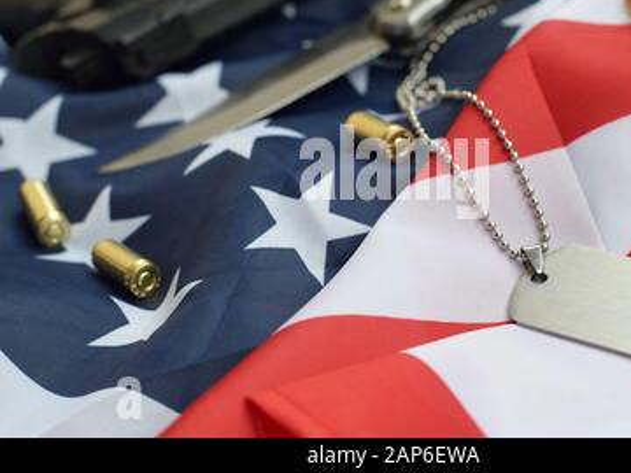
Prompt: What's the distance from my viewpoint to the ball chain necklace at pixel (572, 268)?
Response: approx. 34 centimetres

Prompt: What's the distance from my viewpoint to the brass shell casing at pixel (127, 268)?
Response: approx. 37 centimetres

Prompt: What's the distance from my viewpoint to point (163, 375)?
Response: approx. 33 centimetres

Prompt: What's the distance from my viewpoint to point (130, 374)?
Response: approx. 34 centimetres

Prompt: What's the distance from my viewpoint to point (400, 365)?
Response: approx. 31 centimetres

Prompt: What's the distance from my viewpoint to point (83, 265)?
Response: approx. 39 centimetres

